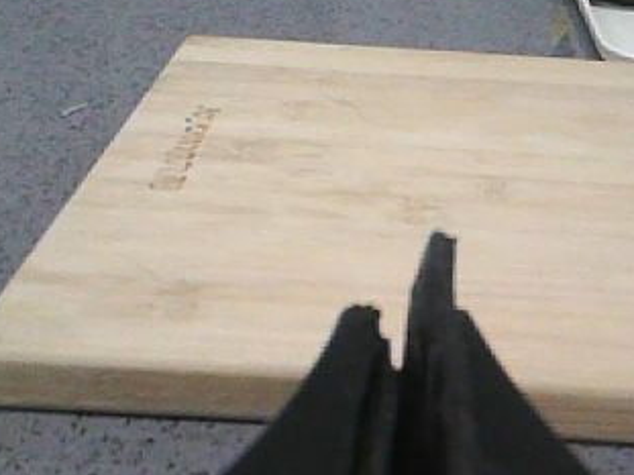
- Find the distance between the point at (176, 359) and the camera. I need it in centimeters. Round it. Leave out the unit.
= 24
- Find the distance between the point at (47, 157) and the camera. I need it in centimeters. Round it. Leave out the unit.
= 37
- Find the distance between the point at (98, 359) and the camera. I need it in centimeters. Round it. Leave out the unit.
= 24
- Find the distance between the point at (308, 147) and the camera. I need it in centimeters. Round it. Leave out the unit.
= 34
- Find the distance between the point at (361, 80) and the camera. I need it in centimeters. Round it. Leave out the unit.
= 40
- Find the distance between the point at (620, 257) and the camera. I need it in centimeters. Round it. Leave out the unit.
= 28
